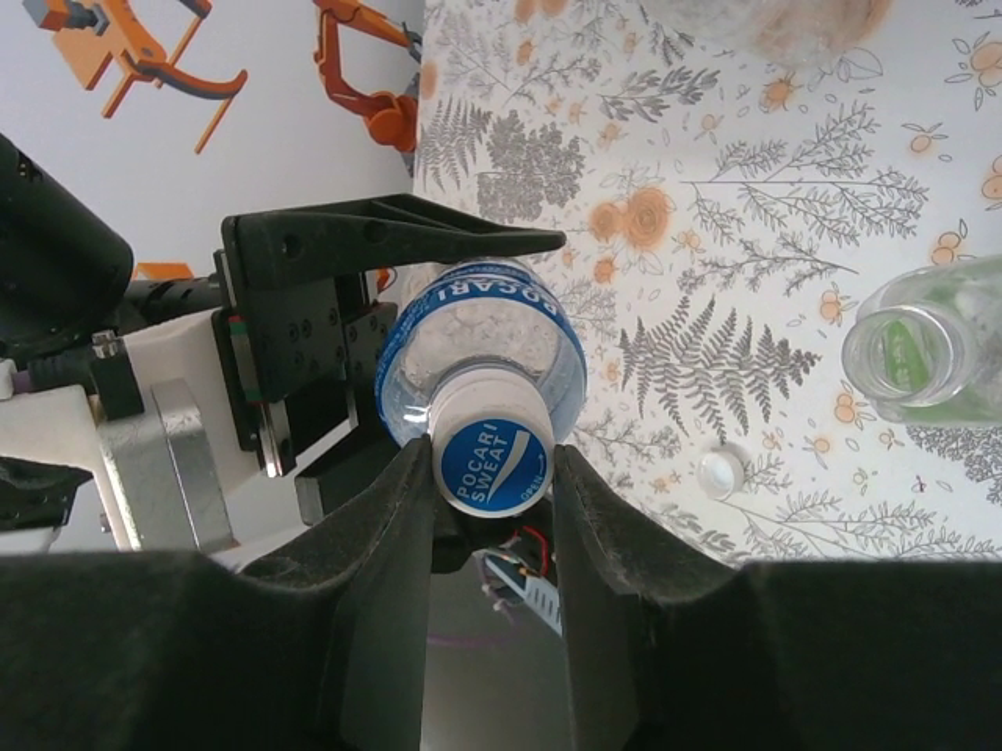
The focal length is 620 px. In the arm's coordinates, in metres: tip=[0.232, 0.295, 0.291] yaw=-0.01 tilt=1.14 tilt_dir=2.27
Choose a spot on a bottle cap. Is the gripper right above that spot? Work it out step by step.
Bottle cap: at (493, 454)
Spot straight below the gripper: (949, 377)
Offset right in the picture: about 0.008 m, ignoring height (the point only appears left of the landing spot because of the viewpoint)
Offset up in the picture: about 0.002 m
Picture right, in the arm's axes = (cos(yaw), sin(yaw)) = (cos(-0.01), sin(-0.01)) = (1.000, -0.010)
Picture up, in the arm's axes = (-sin(yaw), cos(yaw)) = (0.010, 1.000)
Move = offset right * picture right + offset up * picture up = 0.008 * (1.000, -0.010) + 0.002 * (0.010, 1.000) = (0.008, 0.002) m
New position = tip + move = (0.232, 0.295) + (0.008, 0.002) = (0.240, 0.297) m
Length of the move = sqrt(0.008^2 + 0.002^2) = 0.008 m
Lined up (within 0.02 m)? 0.008 < 0.02, so yes
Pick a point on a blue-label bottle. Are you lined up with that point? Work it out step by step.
Blue-label bottle: at (470, 319)
Spot straight below the gripper: (949, 377)
Offset right in the picture: about -0.026 m
Offset up in the picture: about 0.031 m
Picture right, in the arm's axes = (cos(yaw), sin(yaw)) = (cos(-0.01), sin(-0.01)) = (1.000, -0.010)
Picture up, in the arm's axes = (-sin(yaw), cos(yaw)) = (0.010, 1.000)
Move = offset right * picture right + offset up * picture up = -0.026 * (1.000, -0.010) + 0.031 * (0.010, 1.000) = (-0.026, 0.031) m
New position = tip + move = (0.232, 0.295) + (-0.026, 0.031) = (0.206, 0.326) m
Length of the move = sqrt((-0.026)^2 + 0.031^2) = 0.040 m
Lined up (within 0.02 m)? 0.040 >= 0.02, so no
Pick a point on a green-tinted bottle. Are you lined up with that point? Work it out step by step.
Green-tinted bottle: at (926, 352)
Spot straight below the gripper: (949, 377)
Offset right in the picture: about 0.044 m, ignoring height (the point only appears left of the landing spot because of the viewpoint)
Offset up in the picture: about 0.021 m
Picture right, in the arm's axes = (cos(yaw), sin(yaw)) = (cos(-0.01), sin(-0.01)) = (1.000, -0.010)
Picture up, in the arm's axes = (-sin(yaw), cos(yaw)) = (0.010, 1.000)
Move = offset right * picture right + offset up * picture up = 0.044 * (1.000, -0.010) + 0.021 * (0.010, 1.000) = (0.044, 0.021) m
New position = tip + move = (0.232, 0.295) + (0.044, 0.021) = (0.276, 0.316) m
Length of the move = sqrt(0.044^2 + 0.021^2) = 0.049 m
Lined up (within 0.02 m)? 0.049 >= 0.02, so no
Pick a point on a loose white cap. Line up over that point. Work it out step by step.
Loose white cap: at (724, 470)
Spot straight below the gripper: (949, 377)
Offset right in the picture: about -0.125 m
Offset up in the picture: about -0.075 m
Picture right, in the arm's axes = (cos(yaw), sin(yaw)) = (cos(-0.01), sin(-0.01)) = (1.000, -0.010)
Picture up, in the arm's axes = (-sin(yaw), cos(yaw)) = (0.010, 1.000)
Move = offset right * picture right + offset up * picture up = -0.125 * (1.000, -0.010) + (-0.075) * (0.010, 1.000) = (-0.126, -0.074) m
New position = tip + move = (0.232, 0.295) + (-0.126, -0.074) = (0.106, 0.221) m
Length of the move = sqrt((-0.126)^2 + (-0.074)^2) = 0.146 m
Lined up already (within 0.02 m)? 0.146 >= 0.02, so no
